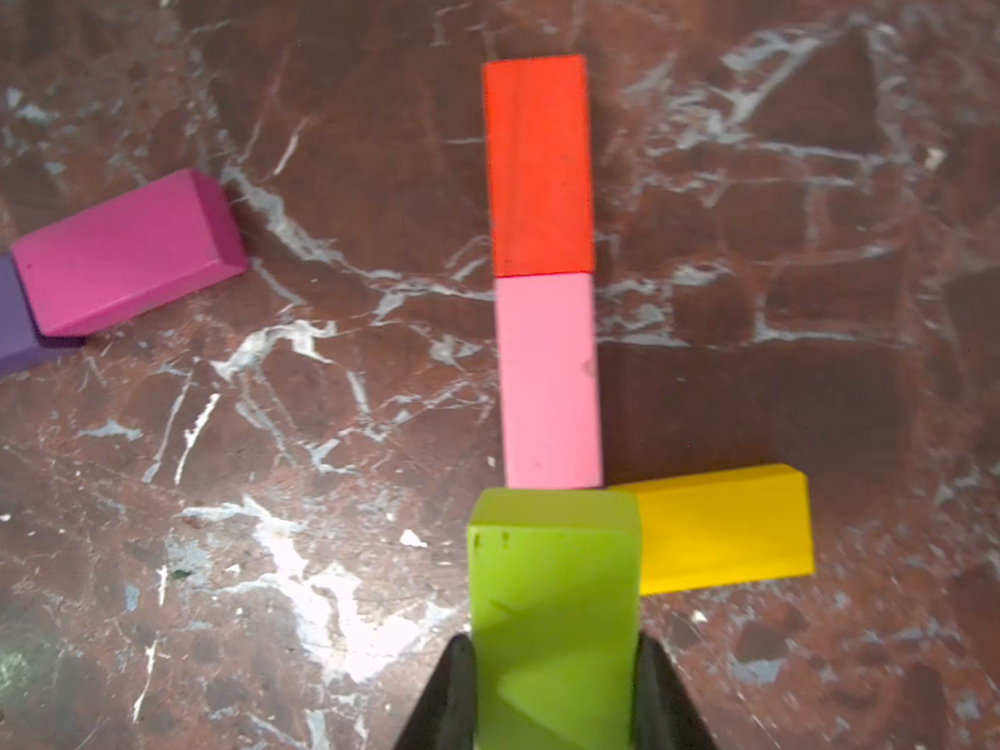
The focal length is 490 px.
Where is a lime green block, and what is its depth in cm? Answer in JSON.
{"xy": [554, 544], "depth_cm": 8.4}
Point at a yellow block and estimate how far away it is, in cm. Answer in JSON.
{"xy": [725, 526], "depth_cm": 15.0}
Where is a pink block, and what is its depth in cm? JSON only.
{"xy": [150, 246], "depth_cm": 14.9}
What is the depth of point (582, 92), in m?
0.145
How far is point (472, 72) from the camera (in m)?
0.160
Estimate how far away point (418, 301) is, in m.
0.163
